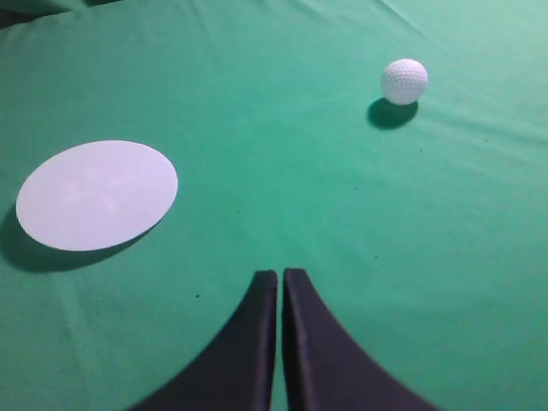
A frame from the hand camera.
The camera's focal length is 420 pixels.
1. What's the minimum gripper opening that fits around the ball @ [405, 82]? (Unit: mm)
Probably around 38 mm.
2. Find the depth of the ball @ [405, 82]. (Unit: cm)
Somewhere near 35.9 cm.
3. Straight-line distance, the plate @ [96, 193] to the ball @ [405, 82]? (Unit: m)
Looks like 0.269 m.
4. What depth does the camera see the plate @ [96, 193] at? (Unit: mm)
About 331 mm from the camera.
